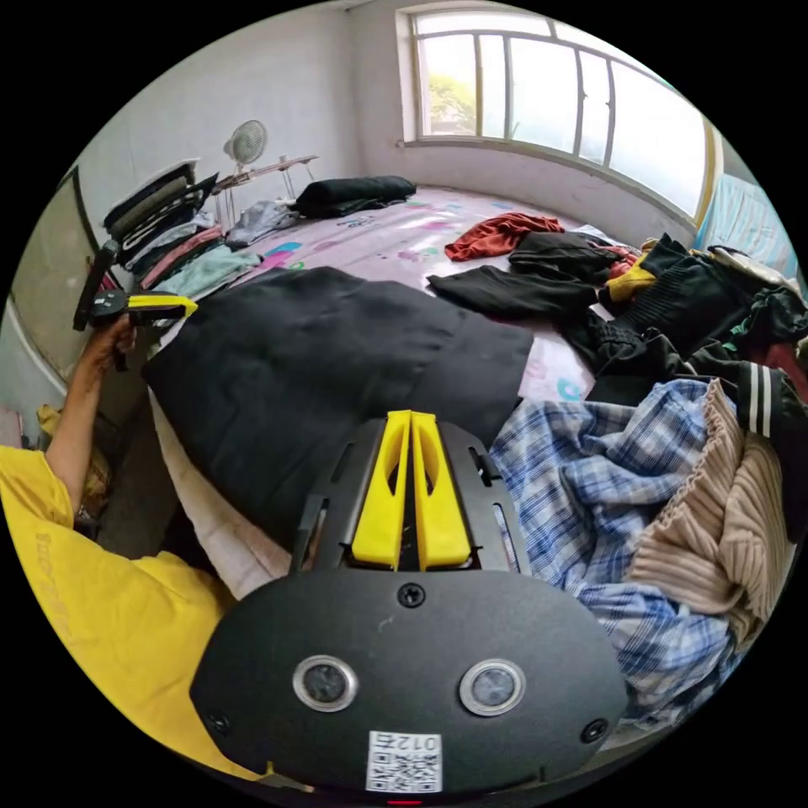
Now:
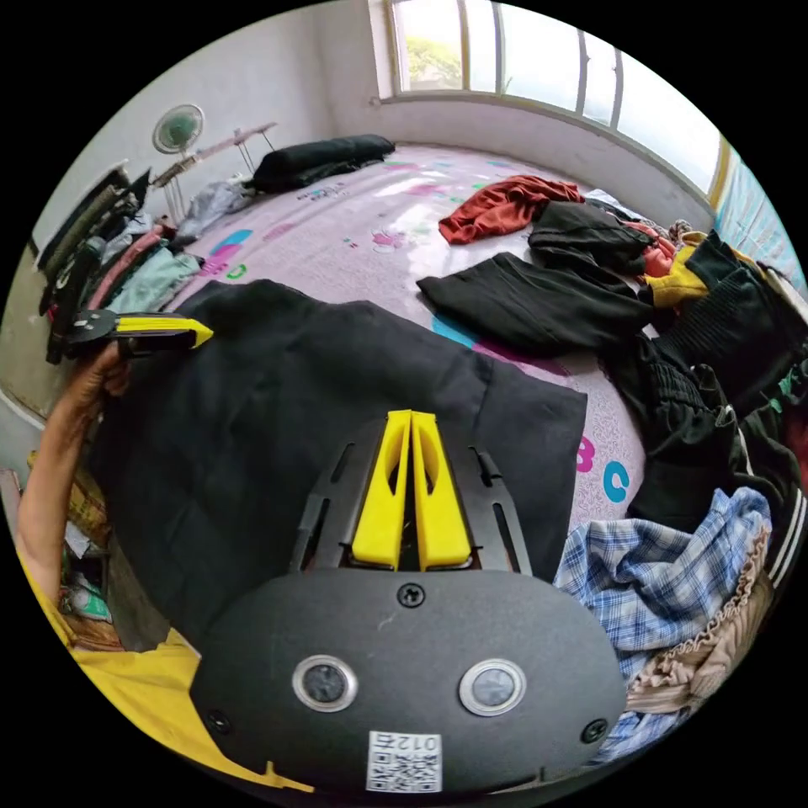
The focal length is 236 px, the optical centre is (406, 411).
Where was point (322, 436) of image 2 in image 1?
[365, 334]
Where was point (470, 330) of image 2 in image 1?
[459, 303]
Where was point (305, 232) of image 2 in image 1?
[347, 248]
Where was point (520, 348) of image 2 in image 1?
[491, 312]
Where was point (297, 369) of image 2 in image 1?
[350, 308]
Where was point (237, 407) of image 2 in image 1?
[307, 323]
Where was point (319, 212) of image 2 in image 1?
[356, 236]
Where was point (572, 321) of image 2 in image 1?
[529, 298]
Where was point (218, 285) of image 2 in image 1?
[284, 270]
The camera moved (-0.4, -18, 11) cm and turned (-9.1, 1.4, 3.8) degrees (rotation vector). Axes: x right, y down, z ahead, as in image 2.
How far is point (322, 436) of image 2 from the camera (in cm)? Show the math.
Same point in image 1: (365, 334)
Lens distortion: small
With the camera's turn undone = (365, 334) rotated by (9.1, -1.4, -3.8) degrees = (349, 293)
Parallax in y = 293 − 436 = -143 px
Pixels from centre = 293 − 411 = -118 px
Depth = (focal length × move down − pixels from centre × move ahead) ÷ parallax = (236 × (-18) − (-118) × 11) ÷ (-143) = (-4248 − (-1298)) ÷ (-143) = -2950 ÷ (-143) = 20.6 cm
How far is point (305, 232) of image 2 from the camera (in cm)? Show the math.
Same point in image 1: (347, 248)
Lens distortion: too large to triangulate
Depth by eye ≈ 42.6 cm
